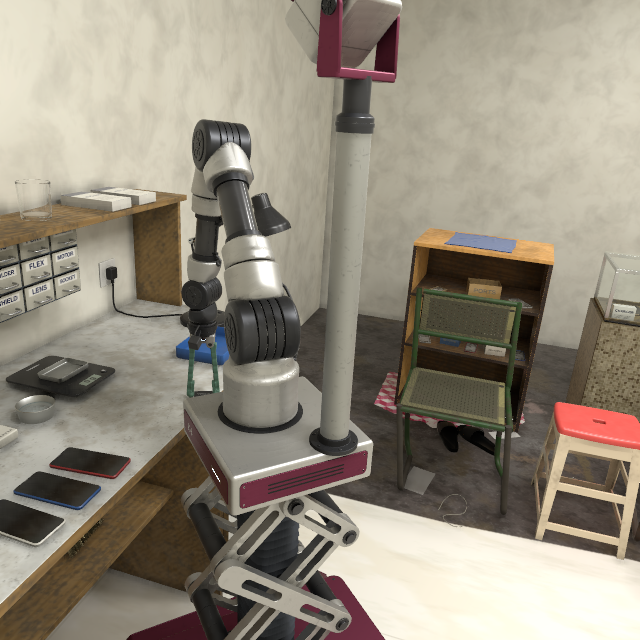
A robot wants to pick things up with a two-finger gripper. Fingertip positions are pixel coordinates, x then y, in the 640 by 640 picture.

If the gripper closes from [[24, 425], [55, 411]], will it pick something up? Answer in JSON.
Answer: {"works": true}

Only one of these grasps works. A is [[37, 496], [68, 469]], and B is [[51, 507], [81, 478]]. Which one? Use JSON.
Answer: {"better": "B", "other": "finger_hits_object"}

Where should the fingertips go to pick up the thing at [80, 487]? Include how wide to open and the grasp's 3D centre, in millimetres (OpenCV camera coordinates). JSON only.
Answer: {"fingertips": [[39, 504], [73, 477]], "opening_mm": 87, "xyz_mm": [-496, 322, 1085]}

